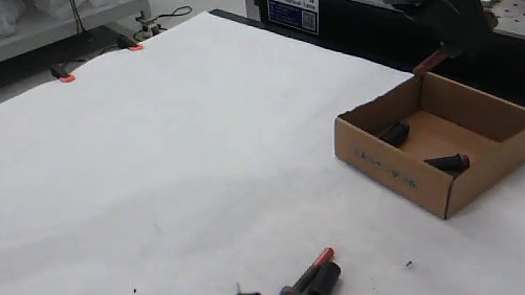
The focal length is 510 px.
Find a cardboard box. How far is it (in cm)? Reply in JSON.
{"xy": [454, 118], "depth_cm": 61.2}
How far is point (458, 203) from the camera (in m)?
0.486
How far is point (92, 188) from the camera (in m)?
0.576
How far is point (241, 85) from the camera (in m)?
0.733
